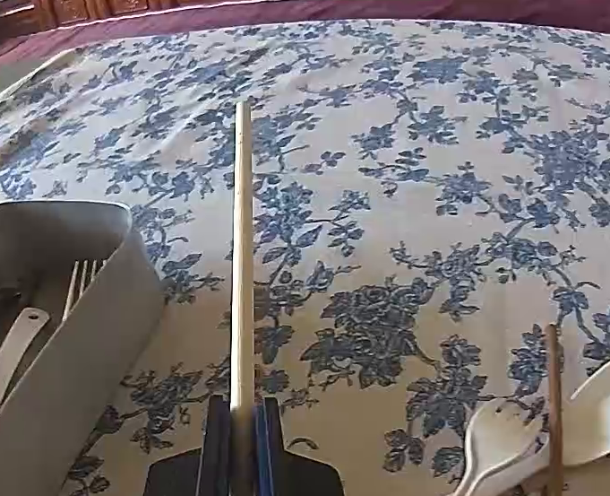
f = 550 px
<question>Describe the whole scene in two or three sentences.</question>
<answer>A dark gripper holds a pale, thin stick upright over a surface covered by a cream cloth with blue flowers. A light-coloured container with utensils, including a fork, is on the left, and pale utensils and a thin brown stick are at the lower right. A reddish-purple surface and some brown woodwork are visible in the background.</answer>
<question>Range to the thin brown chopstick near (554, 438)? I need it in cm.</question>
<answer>18.6</answer>
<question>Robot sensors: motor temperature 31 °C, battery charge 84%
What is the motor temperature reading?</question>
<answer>31 °C</answer>
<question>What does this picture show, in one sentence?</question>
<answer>A gripper holds a thin, pale stick above a flower-patterned cloth, with a container of utensils on one side and more utensils on the other.</answer>
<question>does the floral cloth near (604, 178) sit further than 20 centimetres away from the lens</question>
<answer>Yep</answer>
